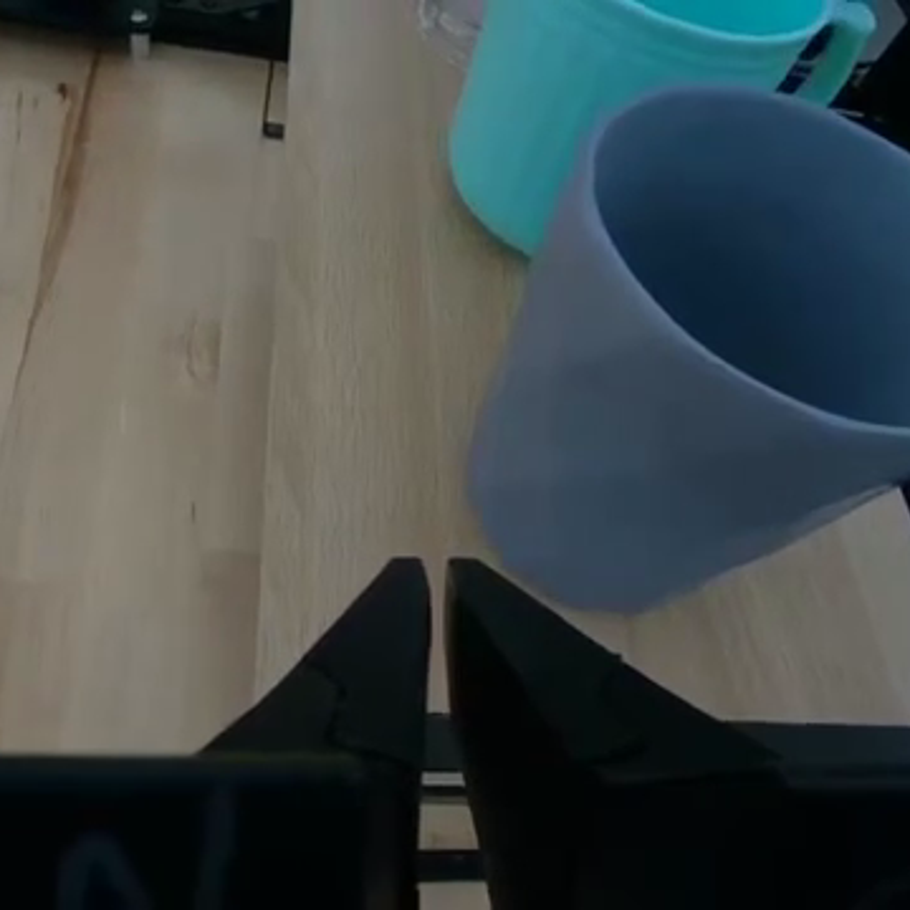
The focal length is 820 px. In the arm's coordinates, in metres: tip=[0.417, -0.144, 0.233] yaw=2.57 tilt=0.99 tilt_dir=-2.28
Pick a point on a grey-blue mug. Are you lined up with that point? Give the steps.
Grey-blue mug: pixel (744, 329)
Spot straight below the gripper: (266, 887)
Gap right in the image ~ 0.084 m
Gap up in the image ~ 0.090 m
Image right, in the arm's axes = (cos(yaw), sin(yaw)) = (cos(2.57), sin(2.57)) = (-0.841, 0.541)
Image up, in the arm's axes = (-sin(yaw), cos(yaw)) = (-0.541, -0.841)
Move = gap right * image right + gap up * image up = 0.084 * (-0.841, 0.541) + 0.090 * (-0.541, -0.841) = (-0.119, -0.030) m
Goal = tip + move = (0.417, -0.144) + (-0.119, -0.030) = (0.298, -0.174) m
Distance to move = sqrt((-0.119)**2 + (-0.030)**2) = 0.123 m
Lined up (within 0.02 m)? 0.123 >= 0.02, so no
